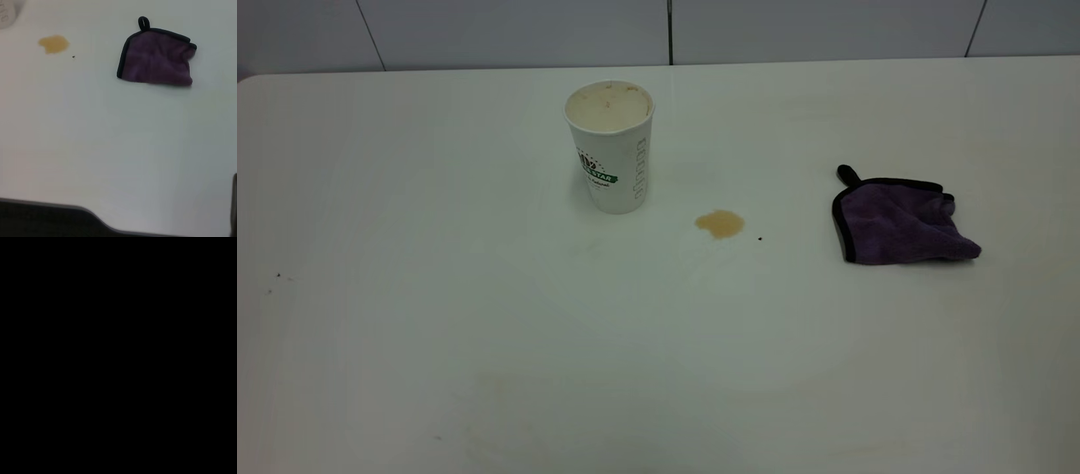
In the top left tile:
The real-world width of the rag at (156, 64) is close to 11.2 cm.
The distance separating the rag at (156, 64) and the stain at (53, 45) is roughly 17.8 cm.
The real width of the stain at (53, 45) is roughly 4.2 cm.
